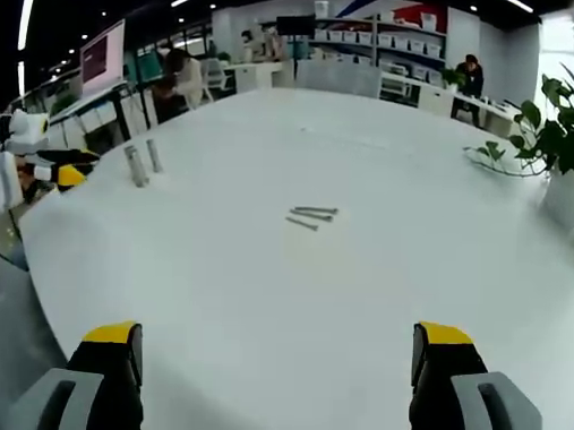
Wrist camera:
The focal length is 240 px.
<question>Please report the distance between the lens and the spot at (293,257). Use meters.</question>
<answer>0.237 meters</answer>
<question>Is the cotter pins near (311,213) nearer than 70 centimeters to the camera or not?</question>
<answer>yes</answer>
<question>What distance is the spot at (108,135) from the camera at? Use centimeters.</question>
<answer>177.4 centimeters</answer>
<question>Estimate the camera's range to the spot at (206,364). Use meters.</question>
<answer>0.148 meters</answer>
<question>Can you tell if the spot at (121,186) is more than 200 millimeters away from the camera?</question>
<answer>yes</answer>
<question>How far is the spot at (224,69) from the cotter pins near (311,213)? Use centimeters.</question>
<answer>369.9 centimeters</answer>
